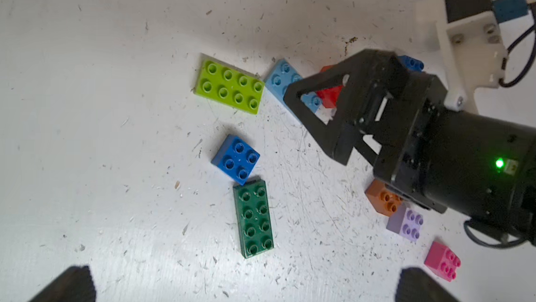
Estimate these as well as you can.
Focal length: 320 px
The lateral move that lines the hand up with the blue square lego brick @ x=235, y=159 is 0.8 cm left.
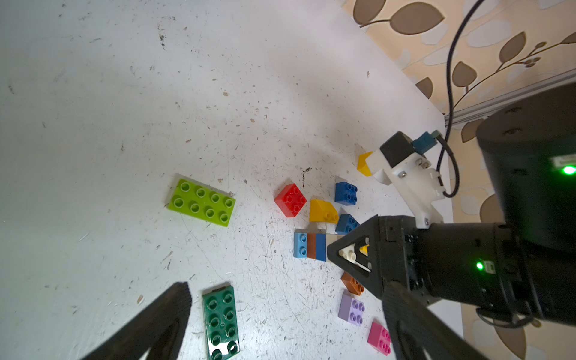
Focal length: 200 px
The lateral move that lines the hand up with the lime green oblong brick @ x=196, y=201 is 9.5 cm left.
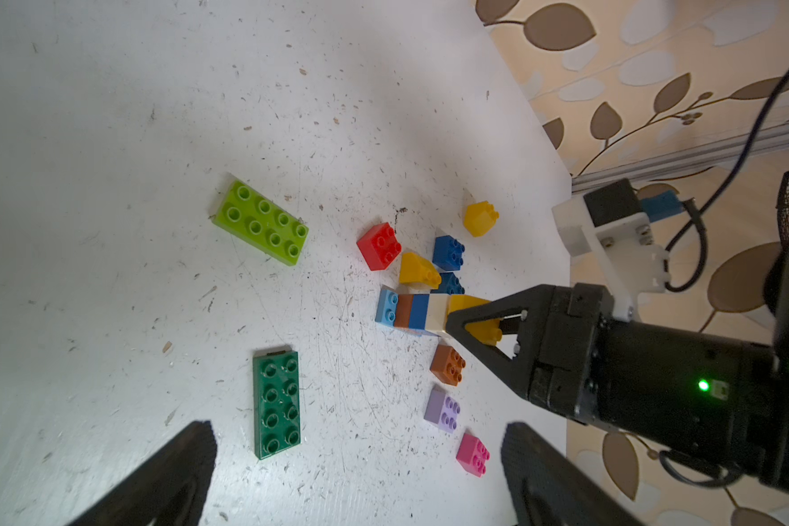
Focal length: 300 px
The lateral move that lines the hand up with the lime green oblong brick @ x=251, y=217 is 7.4 cm left.
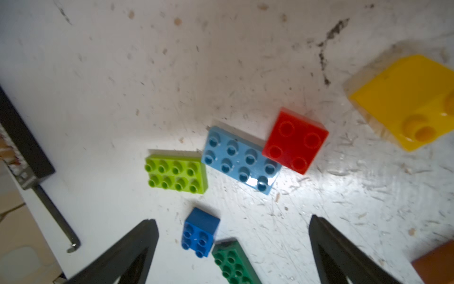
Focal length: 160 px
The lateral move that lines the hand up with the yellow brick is 8.5 cm right.
